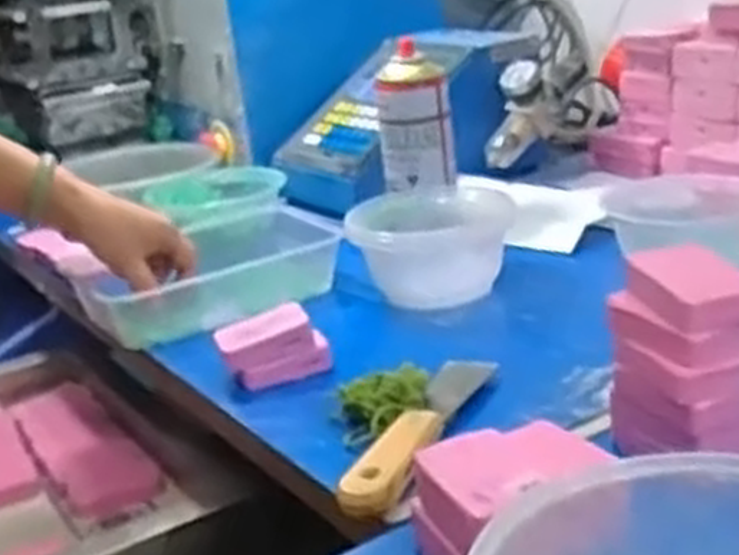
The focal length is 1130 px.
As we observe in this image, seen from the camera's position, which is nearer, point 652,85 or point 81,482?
point 81,482

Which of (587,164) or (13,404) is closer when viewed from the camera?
(13,404)

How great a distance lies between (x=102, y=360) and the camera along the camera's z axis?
44.46 inches

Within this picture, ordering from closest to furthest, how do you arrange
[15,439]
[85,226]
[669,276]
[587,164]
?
[669,276] → [85,226] → [15,439] → [587,164]

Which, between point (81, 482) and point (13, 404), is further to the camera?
point (13, 404)

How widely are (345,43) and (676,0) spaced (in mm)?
365

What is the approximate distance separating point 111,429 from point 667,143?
0.598m

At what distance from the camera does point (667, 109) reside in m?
1.108

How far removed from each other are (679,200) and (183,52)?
2.071 feet

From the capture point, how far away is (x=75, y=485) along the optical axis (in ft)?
3.051

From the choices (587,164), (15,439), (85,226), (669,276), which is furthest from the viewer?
(587,164)

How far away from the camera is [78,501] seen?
0.913 meters

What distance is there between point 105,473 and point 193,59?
0.536m

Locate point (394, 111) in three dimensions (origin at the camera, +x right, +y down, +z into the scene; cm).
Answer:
(2.2, -14.6, 98.9)

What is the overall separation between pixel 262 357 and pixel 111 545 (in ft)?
0.546

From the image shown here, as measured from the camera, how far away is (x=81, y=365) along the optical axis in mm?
1133

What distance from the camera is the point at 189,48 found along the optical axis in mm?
1293

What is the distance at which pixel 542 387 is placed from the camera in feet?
2.437

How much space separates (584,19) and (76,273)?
0.659 metres

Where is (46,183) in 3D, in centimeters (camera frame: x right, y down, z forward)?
(-24.4, -7.2, 87.2)

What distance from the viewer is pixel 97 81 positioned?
1.283 m

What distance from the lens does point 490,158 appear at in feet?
3.655

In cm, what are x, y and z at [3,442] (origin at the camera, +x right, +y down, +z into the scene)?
(-32.1, 14.4, 102.0)
